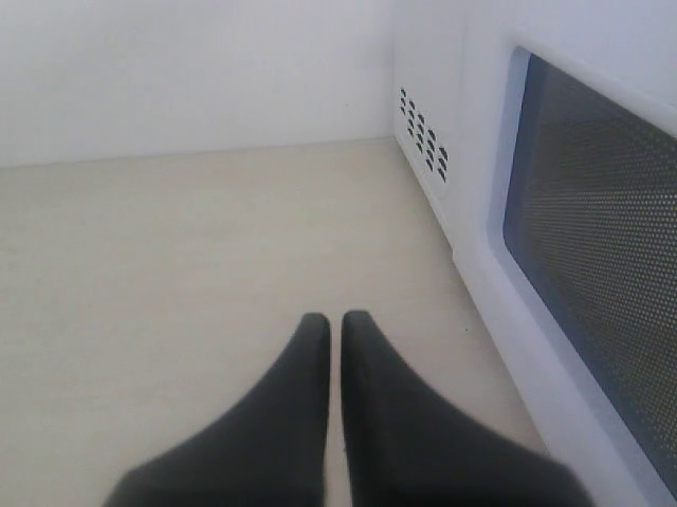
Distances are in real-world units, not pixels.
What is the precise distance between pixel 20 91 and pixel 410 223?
1.508 feet

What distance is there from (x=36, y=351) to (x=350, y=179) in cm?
34.9

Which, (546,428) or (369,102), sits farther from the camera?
(369,102)

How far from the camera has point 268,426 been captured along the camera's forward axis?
69mm

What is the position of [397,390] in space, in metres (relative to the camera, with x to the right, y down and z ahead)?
(0.009, 0.025, 0.081)

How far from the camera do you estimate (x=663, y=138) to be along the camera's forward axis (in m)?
0.18

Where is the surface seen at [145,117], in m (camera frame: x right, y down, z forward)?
(-0.227, -0.134, 0.623)

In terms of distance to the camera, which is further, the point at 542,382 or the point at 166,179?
the point at 166,179

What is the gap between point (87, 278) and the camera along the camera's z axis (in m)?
0.45

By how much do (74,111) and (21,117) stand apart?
60 mm

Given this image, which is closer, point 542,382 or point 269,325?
point 542,382

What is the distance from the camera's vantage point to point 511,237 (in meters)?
0.33

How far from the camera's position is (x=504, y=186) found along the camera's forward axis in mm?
330

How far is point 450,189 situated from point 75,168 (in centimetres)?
47.2

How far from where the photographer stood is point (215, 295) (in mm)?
426

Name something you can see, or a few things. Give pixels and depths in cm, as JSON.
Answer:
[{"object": "door", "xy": [592, 265], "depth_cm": 24.0}]

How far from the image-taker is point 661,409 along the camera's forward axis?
201 millimetres

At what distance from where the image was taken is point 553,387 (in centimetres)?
27.7
